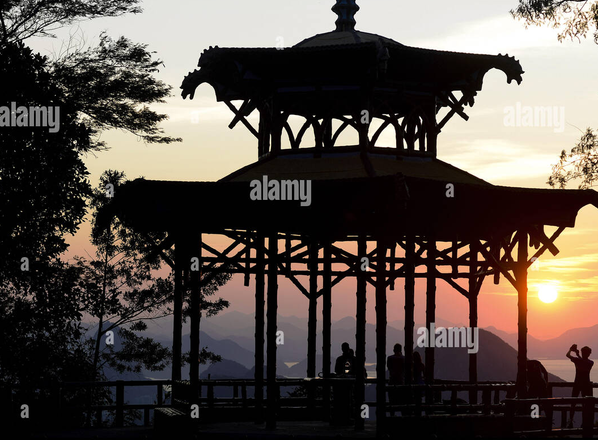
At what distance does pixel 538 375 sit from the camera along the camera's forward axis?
75.8 feet

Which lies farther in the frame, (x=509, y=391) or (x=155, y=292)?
(x=155, y=292)

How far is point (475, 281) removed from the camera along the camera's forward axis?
25255 millimetres

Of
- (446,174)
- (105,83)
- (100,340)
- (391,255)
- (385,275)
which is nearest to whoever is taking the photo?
(385,275)

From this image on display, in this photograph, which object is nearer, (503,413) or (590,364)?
(503,413)

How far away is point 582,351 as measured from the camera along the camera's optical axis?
81.6 ft

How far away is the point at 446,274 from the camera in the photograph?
982 inches

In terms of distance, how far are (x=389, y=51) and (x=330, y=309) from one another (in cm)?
855

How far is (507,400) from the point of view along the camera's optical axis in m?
20.3

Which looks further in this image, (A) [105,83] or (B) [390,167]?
(A) [105,83]

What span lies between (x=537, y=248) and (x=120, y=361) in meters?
29.1

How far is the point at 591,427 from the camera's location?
2105 cm

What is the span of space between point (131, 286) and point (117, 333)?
10.0 feet

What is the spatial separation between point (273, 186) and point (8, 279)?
969 cm

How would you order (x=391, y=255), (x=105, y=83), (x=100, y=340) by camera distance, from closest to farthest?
(x=391, y=255), (x=105, y=83), (x=100, y=340)

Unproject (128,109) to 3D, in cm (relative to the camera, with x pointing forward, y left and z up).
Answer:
(3644, 702, 455)

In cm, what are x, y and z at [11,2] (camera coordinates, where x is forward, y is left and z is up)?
(3319, 1081, 819)

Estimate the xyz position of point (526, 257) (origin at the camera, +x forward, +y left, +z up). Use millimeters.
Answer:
(21952, -5594, -932)

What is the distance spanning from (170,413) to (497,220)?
31.9 ft

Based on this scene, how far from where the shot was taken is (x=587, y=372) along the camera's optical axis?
24.7 metres

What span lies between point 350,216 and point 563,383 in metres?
8.88

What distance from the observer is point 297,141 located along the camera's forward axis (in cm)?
2386

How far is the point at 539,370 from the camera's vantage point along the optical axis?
23210mm
